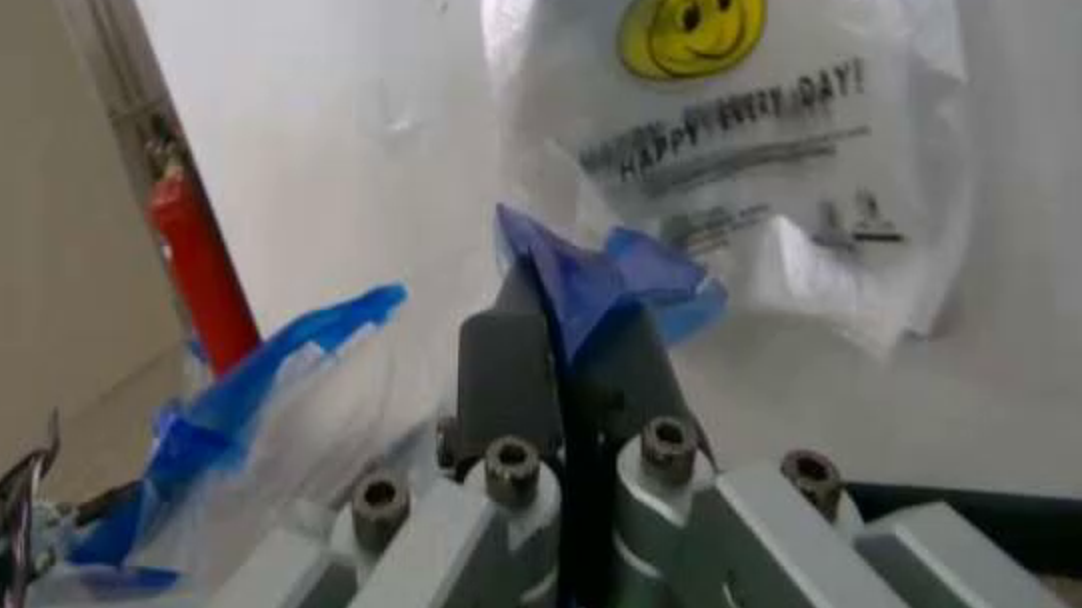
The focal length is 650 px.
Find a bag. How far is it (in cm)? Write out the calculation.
Location: (717, 7)
Endpoints: (491, 74), (963, 74)
Apparent size = 963 − 491 = 472 px
Real size ≈ 32.8 cm
Depth = focal length × real size / apparent size = 650 × 32.8 / 472 = 45.2 cm
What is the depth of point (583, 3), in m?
0.500
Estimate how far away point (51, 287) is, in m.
1.995
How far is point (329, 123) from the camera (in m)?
0.781
